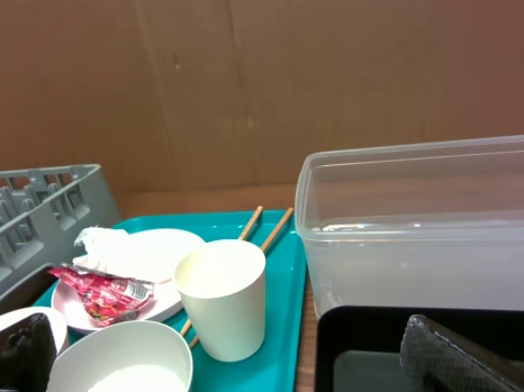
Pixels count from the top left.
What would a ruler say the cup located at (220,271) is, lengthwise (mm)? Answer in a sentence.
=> The estimate for the length of the cup located at (220,271) is 102 millimeters.
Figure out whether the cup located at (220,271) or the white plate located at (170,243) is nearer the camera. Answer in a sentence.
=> Comparing the white plate located at (170,243) with the cup located at (220,271), the nearer to the camera is the cup.
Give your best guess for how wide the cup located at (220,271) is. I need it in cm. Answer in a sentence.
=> Side to side, the width of the cup located at (220,271) is about 6.8 centimeters.
